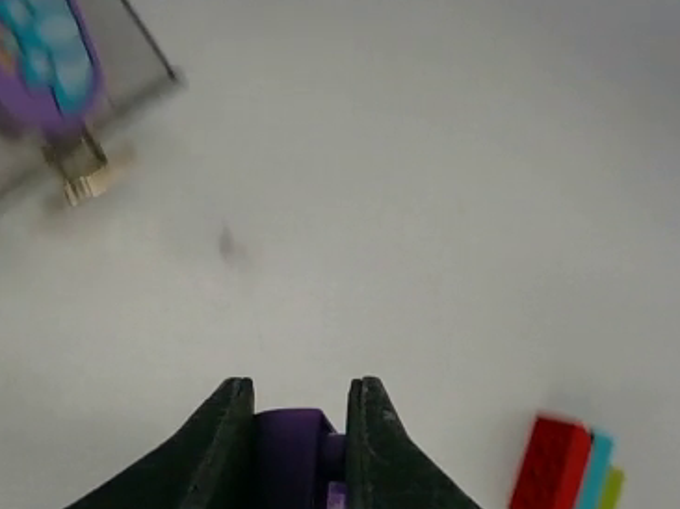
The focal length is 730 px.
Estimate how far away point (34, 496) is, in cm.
28.2
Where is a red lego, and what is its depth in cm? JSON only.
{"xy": [543, 493], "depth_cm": 41.9}
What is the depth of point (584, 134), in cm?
44.6
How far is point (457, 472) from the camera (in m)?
0.407
